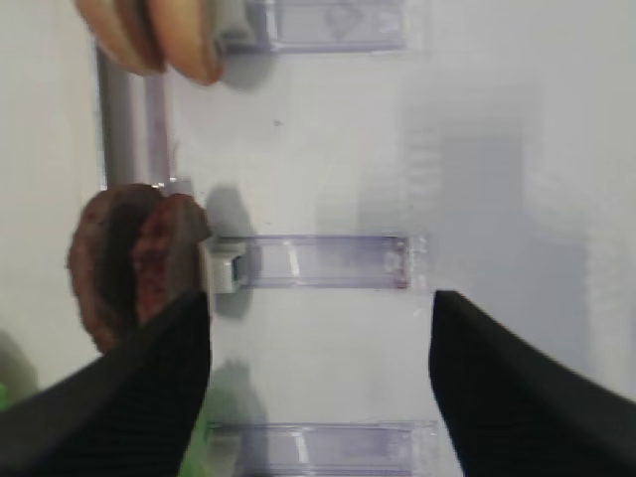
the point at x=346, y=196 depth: 31.0 cm
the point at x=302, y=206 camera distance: 31.2 cm
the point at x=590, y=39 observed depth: 29.6 cm
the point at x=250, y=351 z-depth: 32.2 cm
